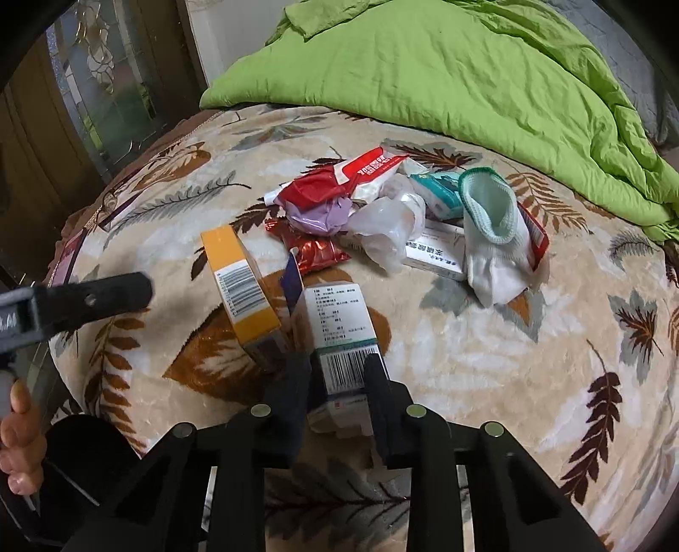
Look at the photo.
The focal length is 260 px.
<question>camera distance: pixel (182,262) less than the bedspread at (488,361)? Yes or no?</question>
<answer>no</answer>
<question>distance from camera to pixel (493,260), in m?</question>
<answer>Approximately 0.162 m.</answer>
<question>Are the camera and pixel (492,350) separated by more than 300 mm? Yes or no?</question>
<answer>no</answer>
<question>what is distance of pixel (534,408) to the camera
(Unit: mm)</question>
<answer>It's 129 mm away.</answer>
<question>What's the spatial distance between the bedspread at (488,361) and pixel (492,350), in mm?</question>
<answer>That's roughly 10 mm.</answer>
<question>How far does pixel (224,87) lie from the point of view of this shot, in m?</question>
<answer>Pixel (224,87) sits about 0.449 m away.</answer>
